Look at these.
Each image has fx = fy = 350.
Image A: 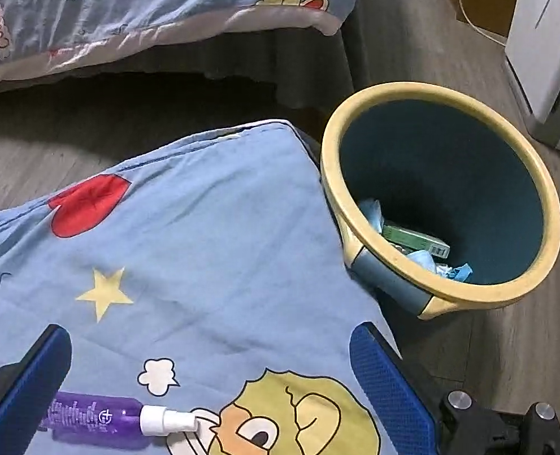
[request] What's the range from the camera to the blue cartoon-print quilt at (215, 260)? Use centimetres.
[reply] 27.9 centimetres
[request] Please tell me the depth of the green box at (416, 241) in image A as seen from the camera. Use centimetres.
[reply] 45.2 centimetres
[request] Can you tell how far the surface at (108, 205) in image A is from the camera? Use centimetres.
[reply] 30.7 centimetres
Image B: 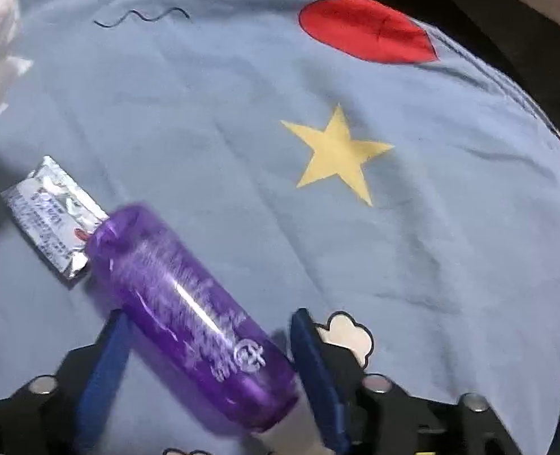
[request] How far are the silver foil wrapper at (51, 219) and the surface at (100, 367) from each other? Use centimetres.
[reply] 7.6 centimetres
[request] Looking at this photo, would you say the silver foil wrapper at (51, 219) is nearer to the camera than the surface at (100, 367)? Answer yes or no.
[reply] no
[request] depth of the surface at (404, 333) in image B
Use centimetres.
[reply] 14.0 centimetres
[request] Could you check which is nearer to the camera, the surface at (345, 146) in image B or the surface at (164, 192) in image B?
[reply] the surface at (164, 192) in image B
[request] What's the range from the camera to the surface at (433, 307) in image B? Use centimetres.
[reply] 14.5 centimetres
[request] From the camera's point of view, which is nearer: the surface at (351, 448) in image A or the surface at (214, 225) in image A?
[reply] the surface at (351, 448) in image A
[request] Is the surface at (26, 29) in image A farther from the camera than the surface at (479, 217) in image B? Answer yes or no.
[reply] yes
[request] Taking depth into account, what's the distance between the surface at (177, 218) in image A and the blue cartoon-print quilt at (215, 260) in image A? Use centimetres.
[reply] 5.6 centimetres
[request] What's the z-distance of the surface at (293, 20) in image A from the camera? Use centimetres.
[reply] 31.7 centimetres
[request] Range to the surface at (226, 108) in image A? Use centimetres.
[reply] 72.7 centimetres
